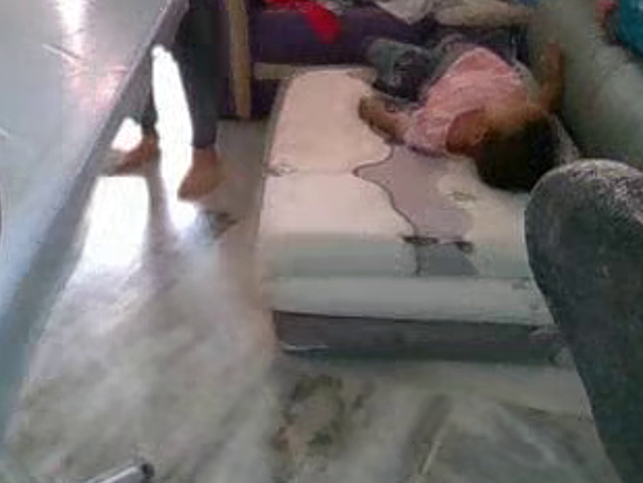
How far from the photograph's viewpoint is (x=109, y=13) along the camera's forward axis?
2.673 feet

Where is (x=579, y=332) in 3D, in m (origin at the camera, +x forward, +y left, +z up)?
(0.098, -0.027, -0.009)

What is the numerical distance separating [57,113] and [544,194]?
515 mm

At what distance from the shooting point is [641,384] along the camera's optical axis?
8.6 cm

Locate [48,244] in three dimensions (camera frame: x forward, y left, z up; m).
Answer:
(0.411, 0.136, -0.002)

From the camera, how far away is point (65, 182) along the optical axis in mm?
464

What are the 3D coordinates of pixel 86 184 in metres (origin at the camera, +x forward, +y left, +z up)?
(0.486, 0.139, 0.033)

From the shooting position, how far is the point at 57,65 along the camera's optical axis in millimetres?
666

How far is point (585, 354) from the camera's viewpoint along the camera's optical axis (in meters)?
0.098

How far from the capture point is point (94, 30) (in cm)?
76.2

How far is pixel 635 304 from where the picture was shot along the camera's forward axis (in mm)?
86

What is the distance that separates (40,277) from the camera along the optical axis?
0.393m

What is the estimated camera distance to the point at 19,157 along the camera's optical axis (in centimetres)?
49.6
